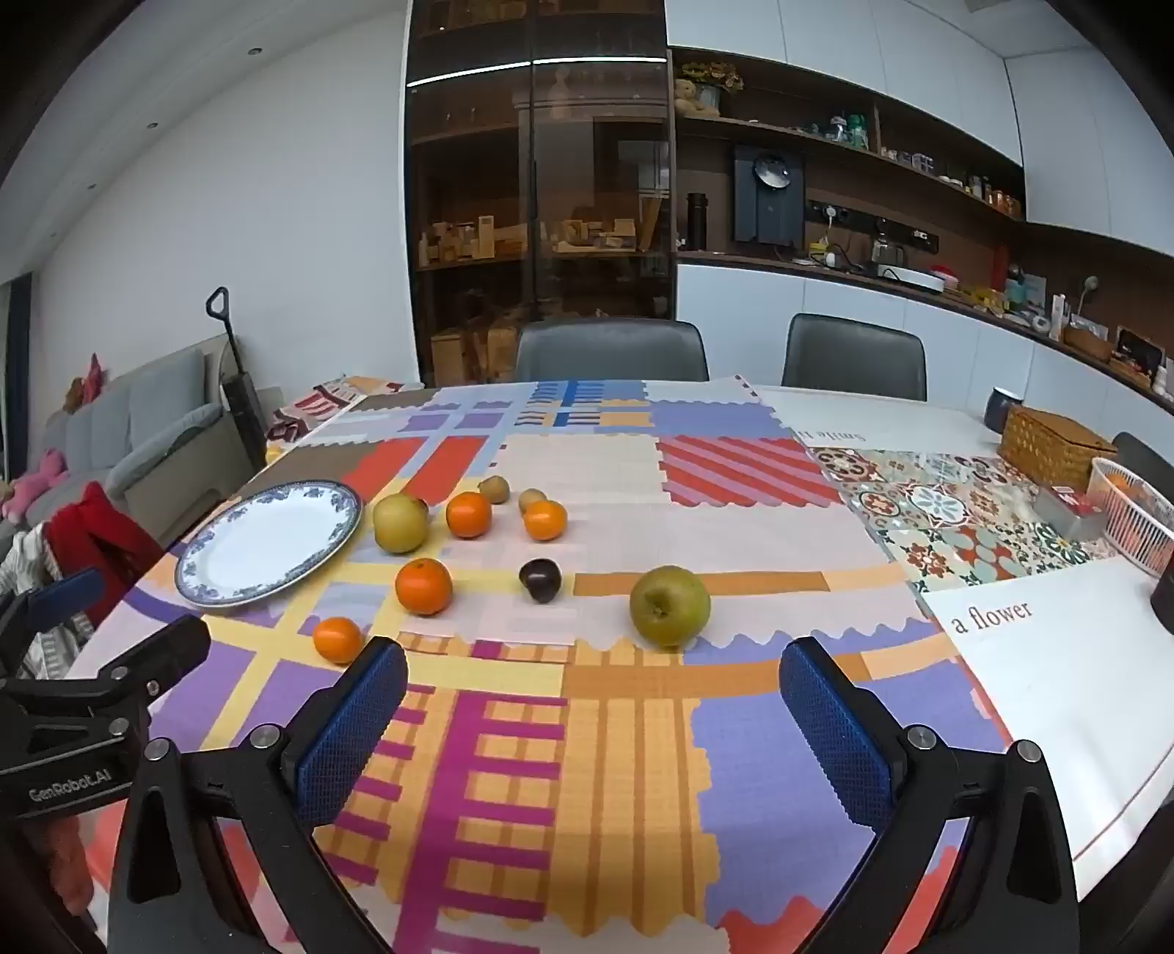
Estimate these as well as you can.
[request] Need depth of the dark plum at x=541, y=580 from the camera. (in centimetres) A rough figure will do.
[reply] 30 centimetres
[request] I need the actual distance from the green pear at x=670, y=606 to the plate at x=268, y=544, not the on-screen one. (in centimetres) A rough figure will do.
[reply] 37 centimetres
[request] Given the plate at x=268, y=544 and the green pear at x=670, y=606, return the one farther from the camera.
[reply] The plate
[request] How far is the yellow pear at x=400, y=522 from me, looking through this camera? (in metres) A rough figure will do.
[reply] 0.33 metres
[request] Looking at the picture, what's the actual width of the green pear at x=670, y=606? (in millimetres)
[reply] 48 millimetres
